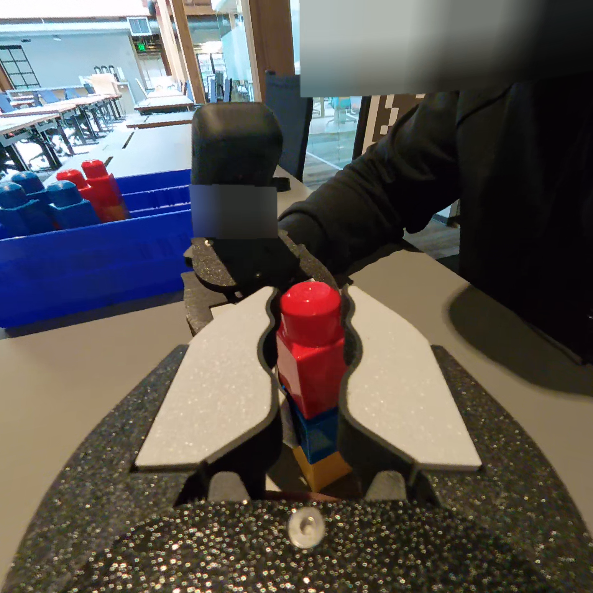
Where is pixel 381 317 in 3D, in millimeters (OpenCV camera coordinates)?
(30, 8, 107)

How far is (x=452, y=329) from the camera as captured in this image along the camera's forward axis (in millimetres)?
304

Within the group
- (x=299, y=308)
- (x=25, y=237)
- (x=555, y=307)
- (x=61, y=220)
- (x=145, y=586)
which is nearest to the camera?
(x=145, y=586)

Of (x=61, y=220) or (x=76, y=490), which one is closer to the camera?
(x=76, y=490)

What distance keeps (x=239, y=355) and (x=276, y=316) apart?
1.43 inches

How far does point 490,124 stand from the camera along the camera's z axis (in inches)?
12.45

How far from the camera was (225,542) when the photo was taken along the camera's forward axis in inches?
1.80

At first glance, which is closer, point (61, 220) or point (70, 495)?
point (70, 495)

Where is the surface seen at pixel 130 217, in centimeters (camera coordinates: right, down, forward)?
(-26.6, -12.5, 52.5)

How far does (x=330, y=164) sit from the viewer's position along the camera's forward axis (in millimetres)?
4038

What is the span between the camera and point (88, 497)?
5.6 cm

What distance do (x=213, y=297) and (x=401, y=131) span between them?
1.175 ft

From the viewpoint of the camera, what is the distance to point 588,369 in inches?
9.75

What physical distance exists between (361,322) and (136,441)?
73mm

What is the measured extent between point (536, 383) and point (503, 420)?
233 mm

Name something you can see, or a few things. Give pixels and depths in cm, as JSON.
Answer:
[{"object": "red block", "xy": [311, 352], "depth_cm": 12.8}]

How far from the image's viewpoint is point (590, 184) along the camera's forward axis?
241 millimetres

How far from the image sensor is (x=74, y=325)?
366 millimetres
